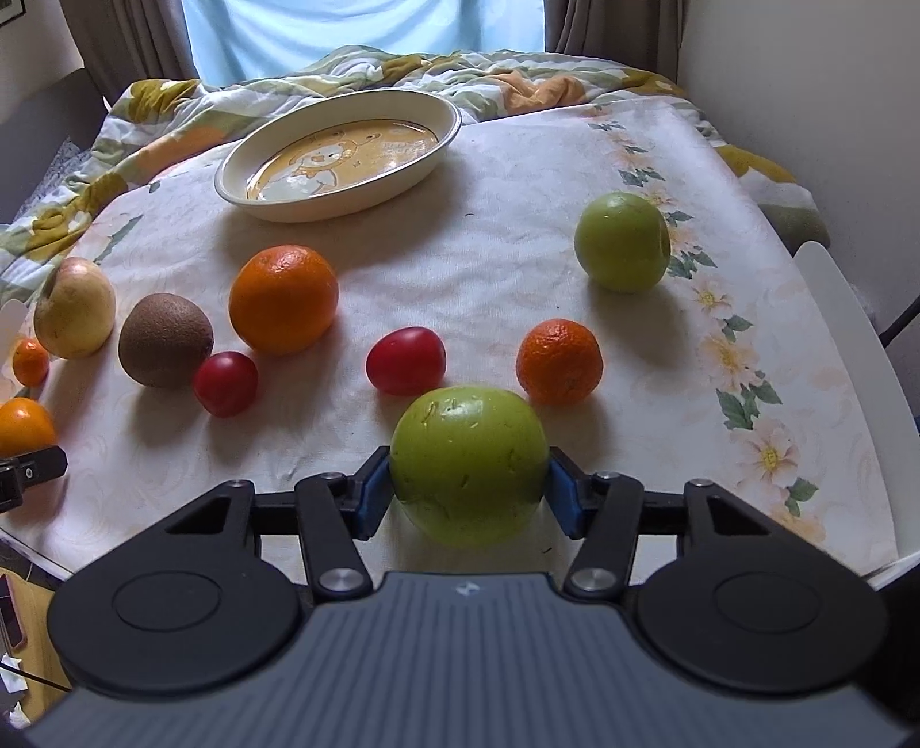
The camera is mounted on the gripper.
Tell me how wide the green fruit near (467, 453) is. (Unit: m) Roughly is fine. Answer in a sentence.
A gripper closing on the green fruit near (467, 453) needs an opening of about 0.04 metres.
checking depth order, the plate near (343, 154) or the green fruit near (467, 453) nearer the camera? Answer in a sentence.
Of the plate near (343, 154) and the green fruit near (467, 453), the lower depth value goes to the green fruit.
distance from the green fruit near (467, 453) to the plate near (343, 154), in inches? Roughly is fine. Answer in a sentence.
The distance from the green fruit near (467, 453) to the plate near (343, 154) is 12 inches.
